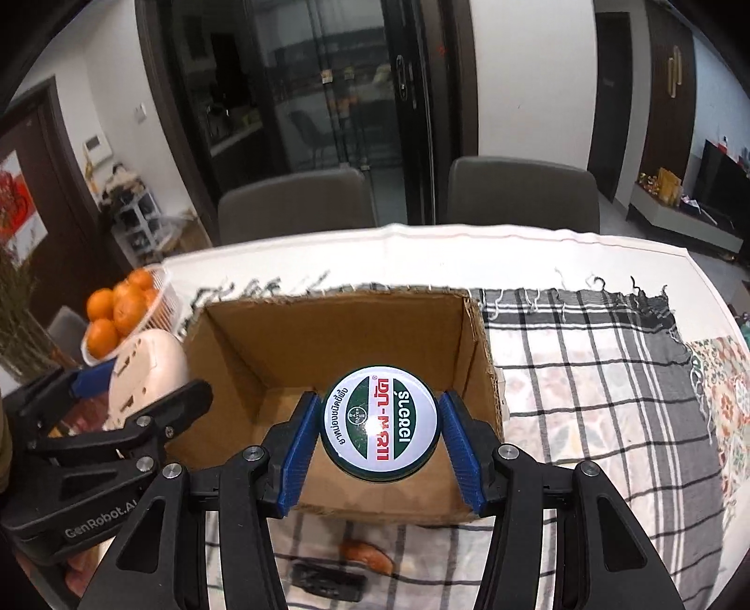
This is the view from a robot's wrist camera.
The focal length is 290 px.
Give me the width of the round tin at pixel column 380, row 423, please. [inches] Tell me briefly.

Looks like 2 in.

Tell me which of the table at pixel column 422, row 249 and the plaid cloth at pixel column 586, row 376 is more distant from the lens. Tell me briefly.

The table sits farther back.

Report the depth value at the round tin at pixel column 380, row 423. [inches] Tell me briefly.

4 in.

